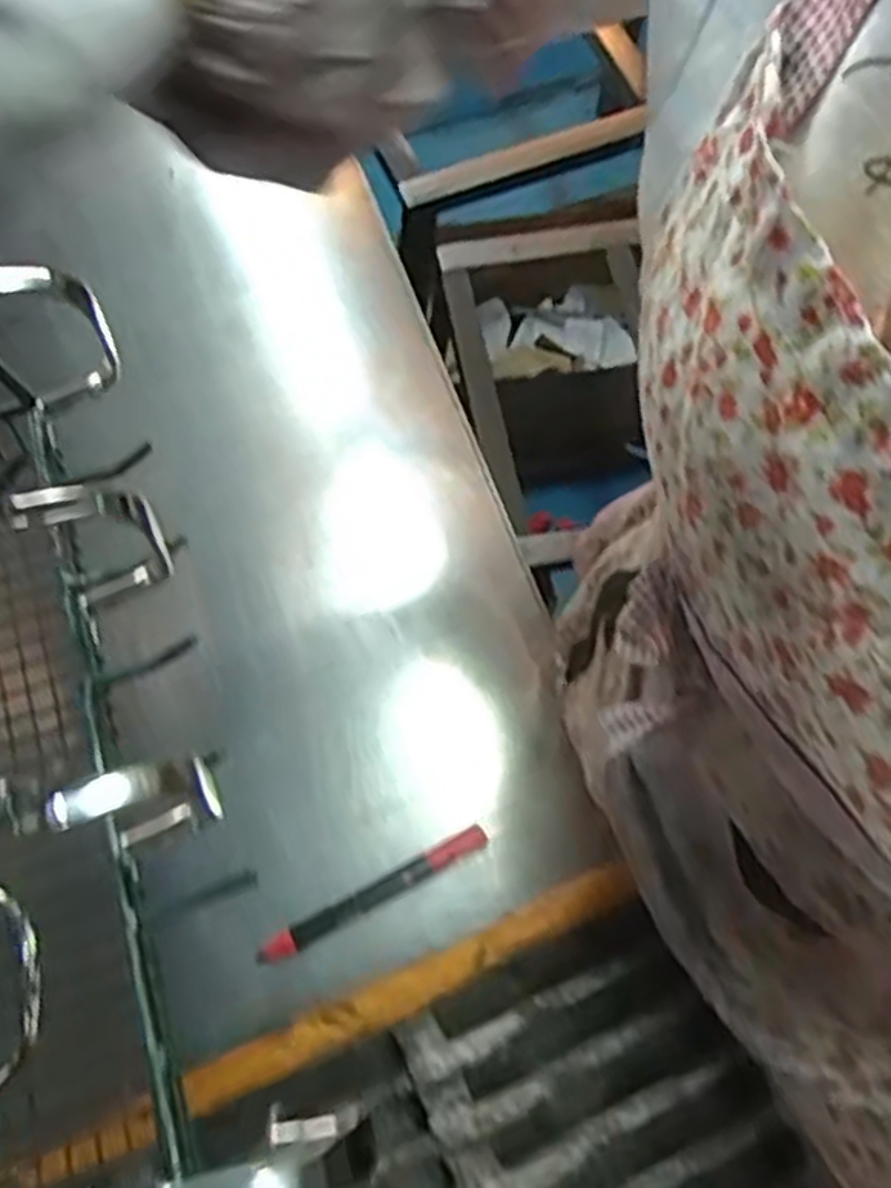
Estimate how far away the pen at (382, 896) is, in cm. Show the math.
Edges: (257, 961), (485, 833)
Real span across the line of sight ≈ 16.9 cm
Apparent span = √((485 − 257)² + (961 − 833)²) = 261 px
Focal length ≈ 980 px
Depth = focal length × real span / apparent span = 980 × 16.9 / 261 = 63.5 cm
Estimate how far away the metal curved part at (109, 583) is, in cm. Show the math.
Edges: (11, 527), (161, 527)
Real span across the line of sight ≈ 5.0 cm
Apparent span = 161 − 11 = 150 px
Depth = focal length × real span / apparent span = 980 × 5.0 / 150 = 32.7 cm
